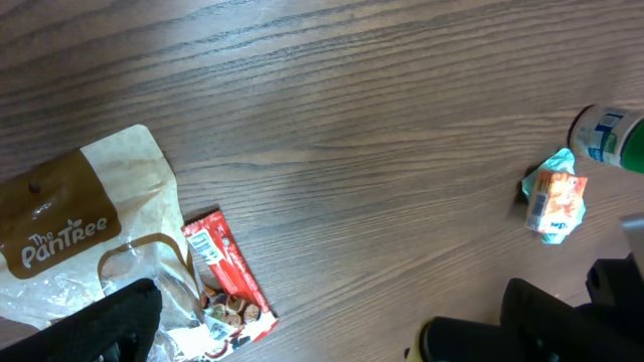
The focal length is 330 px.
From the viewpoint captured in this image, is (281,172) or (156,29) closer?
(156,29)

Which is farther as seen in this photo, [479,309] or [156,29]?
[479,309]

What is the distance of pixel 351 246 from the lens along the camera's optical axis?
35.0cm

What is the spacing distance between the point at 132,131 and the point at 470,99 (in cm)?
30.8

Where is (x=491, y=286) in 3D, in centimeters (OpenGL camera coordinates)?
(25.1, -15.6, -48.5)

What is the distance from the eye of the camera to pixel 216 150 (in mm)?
256

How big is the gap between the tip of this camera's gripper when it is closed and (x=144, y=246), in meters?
0.19

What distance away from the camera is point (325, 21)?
25.0cm

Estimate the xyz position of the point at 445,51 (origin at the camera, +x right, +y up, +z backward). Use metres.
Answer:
(0.113, 0.120, -0.301)

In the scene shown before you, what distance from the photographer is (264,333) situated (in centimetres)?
33.9

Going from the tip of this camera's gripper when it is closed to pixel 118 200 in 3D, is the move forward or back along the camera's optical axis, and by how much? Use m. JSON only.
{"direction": "forward", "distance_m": 0.129}

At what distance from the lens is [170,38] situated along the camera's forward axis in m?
0.22

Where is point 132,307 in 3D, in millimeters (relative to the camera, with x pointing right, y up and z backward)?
(-49, -32, -83)

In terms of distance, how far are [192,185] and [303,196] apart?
0.10 meters

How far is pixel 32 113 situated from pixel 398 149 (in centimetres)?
28.5

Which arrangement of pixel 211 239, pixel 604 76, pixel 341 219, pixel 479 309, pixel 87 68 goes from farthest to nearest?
1. pixel 479 309
2. pixel 604 76
3. pixel 341 219
4. pixel 211 239
5. pixel 87 68

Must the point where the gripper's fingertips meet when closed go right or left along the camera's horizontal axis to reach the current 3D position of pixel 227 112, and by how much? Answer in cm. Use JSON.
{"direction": "left", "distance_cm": 7.2}

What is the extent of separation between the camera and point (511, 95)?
0.35 metres

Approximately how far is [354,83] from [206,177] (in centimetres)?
14.5

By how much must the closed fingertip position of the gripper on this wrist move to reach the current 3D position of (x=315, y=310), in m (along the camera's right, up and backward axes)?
(-0.008, -0.110, -0.271)

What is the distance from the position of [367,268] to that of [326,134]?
0.17 meters

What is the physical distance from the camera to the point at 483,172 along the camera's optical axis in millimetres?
383

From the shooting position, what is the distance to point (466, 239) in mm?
419

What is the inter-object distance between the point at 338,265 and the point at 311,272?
31 millimetres

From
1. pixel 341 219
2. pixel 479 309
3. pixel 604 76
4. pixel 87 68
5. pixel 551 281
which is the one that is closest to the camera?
pixel 87 68

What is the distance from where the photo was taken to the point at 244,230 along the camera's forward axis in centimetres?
29.3

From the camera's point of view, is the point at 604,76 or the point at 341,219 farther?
the point at 604,76
